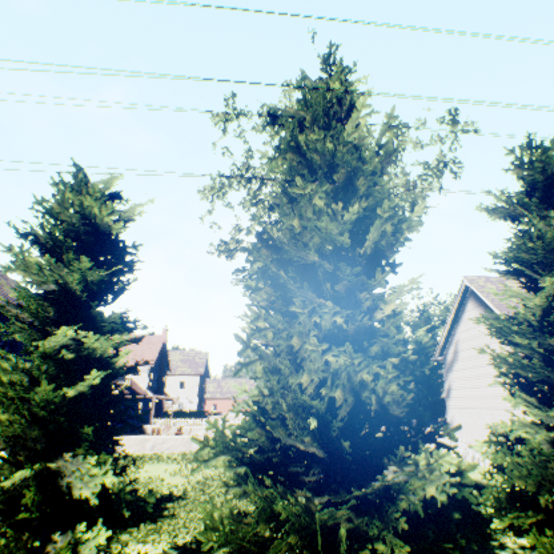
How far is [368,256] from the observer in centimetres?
882

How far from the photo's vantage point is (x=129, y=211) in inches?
381

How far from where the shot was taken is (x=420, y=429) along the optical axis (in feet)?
30.5

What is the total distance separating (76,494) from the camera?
725cm

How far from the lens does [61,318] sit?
885cm

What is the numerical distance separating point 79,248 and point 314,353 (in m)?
5.45

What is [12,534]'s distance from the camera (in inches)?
262

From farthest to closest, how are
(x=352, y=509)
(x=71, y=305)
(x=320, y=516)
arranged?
(x=71, y=305), (x=352, y=509), (x=320, y=516)

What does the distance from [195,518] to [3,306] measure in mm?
8834

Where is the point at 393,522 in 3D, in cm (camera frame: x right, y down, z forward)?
(192, 402, 670)

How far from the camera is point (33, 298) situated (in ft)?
27.6

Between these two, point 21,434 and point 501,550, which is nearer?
point 21,434

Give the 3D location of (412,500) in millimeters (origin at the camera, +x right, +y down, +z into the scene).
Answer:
(2153, 3533, 6477)

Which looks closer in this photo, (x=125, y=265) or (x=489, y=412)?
(x=125, y=265)

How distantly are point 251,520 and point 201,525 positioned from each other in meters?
5.89

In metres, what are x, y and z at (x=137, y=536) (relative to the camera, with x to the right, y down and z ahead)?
(-3.91, 7.37, 12.10)

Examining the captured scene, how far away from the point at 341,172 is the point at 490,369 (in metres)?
18.9

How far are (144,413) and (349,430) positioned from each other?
4.50m

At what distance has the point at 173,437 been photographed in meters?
23.8

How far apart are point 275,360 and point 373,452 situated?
116 inches

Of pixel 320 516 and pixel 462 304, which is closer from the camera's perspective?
pixel 320 516

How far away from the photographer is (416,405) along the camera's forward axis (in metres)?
38.3

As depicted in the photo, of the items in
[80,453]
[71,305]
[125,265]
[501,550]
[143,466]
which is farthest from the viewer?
[143,466]
